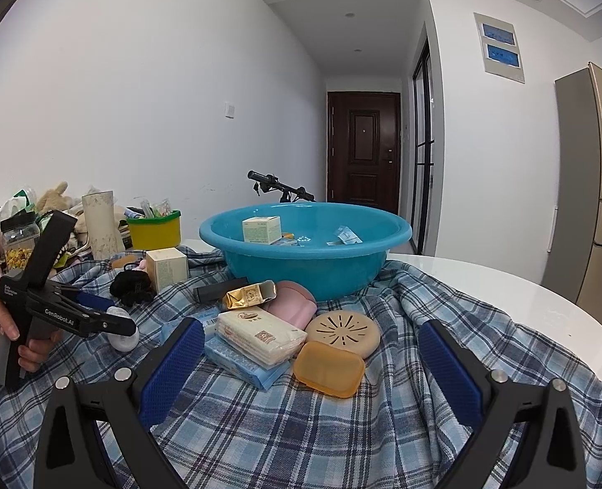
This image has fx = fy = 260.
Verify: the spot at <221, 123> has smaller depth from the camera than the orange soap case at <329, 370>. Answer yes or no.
No
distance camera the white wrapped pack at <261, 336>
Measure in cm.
21.0 centimeters
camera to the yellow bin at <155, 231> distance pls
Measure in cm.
53.2 centimeters
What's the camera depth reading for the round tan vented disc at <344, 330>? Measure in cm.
26.0 centimeters
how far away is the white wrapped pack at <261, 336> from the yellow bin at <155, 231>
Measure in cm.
45.9 centimeters
